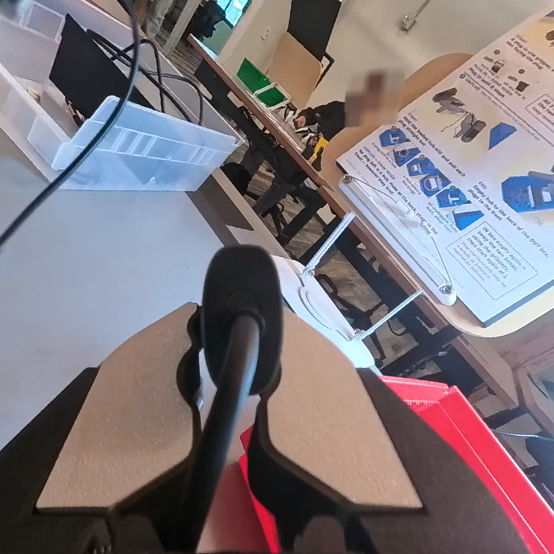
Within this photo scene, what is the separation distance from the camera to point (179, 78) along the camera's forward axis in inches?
21.97

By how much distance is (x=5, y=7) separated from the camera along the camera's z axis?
5.45 inches

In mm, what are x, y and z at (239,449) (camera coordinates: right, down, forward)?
(-31, 135, 262)

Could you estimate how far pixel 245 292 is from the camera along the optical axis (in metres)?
0.07

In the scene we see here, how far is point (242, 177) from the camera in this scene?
2395 mm

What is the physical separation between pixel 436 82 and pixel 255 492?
60.1 centimetres

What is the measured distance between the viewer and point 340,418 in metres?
0.08

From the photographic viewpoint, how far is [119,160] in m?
0.36

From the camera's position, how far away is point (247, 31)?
5013 millimetres

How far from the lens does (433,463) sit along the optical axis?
7.0 cm

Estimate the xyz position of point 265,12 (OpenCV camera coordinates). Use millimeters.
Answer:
(-233, -3142, 4995)

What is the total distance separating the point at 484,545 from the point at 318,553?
0.03 meters

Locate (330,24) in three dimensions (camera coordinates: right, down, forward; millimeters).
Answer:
(208, -1132, 1928)

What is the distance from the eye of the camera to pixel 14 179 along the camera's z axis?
0.30 metres

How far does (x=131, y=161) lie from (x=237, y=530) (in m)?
0.35
